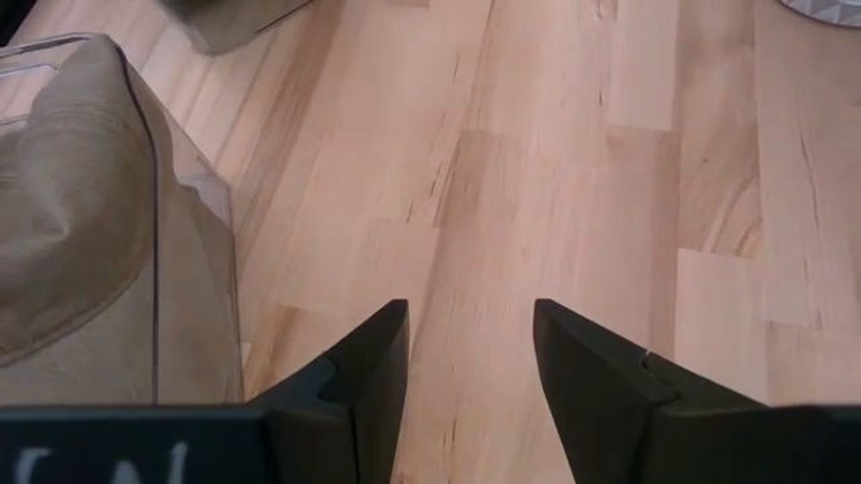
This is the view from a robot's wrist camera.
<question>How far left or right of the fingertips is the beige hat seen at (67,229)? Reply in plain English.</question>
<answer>The side offset from the fingertips to the beige hat seen at (67,229) works out to 0.138m left.</answer>
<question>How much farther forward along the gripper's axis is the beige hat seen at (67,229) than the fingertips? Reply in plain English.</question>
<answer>In the pointing direction, the distance still to close between the jaws and the beige hat seen at (67,229) is 0.047m.</answer>
